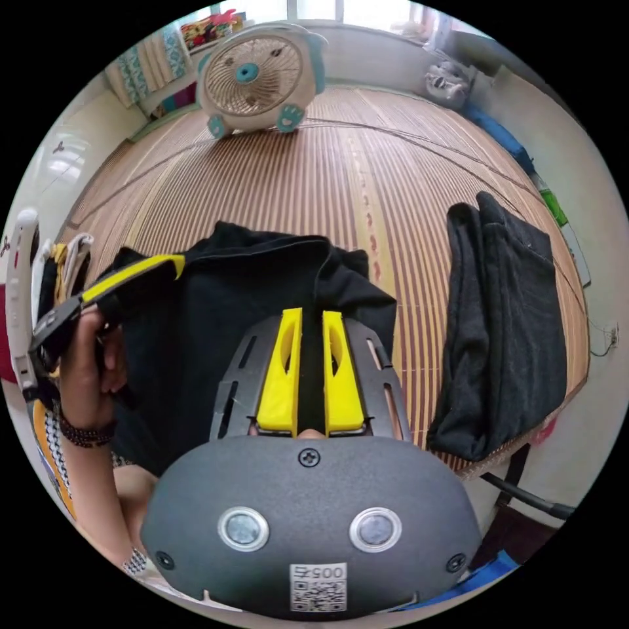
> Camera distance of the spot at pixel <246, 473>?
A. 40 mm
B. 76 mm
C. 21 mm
A
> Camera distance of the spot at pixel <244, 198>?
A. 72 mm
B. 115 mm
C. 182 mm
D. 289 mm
D
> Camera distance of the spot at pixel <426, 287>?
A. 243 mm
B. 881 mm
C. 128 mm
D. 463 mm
A
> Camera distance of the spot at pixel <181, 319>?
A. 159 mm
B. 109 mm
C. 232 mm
C
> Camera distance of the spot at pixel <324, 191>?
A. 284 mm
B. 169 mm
A
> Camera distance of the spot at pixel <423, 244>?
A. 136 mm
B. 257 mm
B
